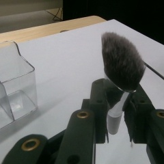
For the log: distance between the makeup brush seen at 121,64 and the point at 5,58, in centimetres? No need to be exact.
Best guess: 21 cm.
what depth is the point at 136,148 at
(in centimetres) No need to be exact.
23 cm from the camera.
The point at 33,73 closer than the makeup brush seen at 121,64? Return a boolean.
False
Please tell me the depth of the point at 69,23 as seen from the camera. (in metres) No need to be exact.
The depth is 0.59 m.
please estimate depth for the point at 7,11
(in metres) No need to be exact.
1.42 m from the camera.
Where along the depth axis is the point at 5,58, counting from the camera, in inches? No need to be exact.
It's roughly 9 in from the lens.
